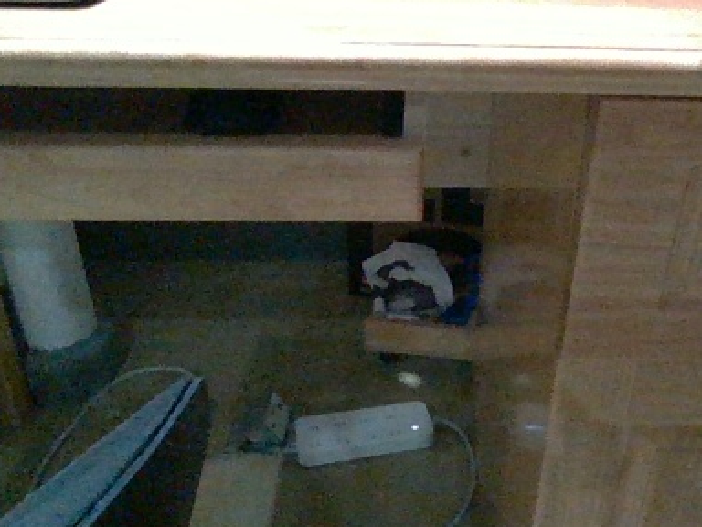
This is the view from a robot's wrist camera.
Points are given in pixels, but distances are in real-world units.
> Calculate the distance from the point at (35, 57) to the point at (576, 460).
18.2 inches.
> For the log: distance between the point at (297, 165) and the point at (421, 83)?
3.4 inches.
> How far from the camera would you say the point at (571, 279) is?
18.3 inches.
